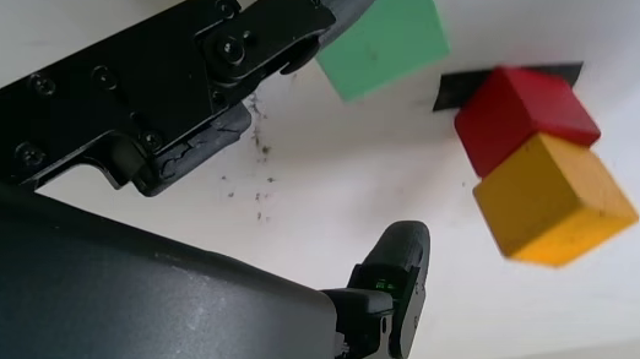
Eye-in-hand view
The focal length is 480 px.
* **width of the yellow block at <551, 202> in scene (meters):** 0.063
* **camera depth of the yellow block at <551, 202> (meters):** 0.221
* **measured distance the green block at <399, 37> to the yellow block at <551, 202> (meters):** 0.108
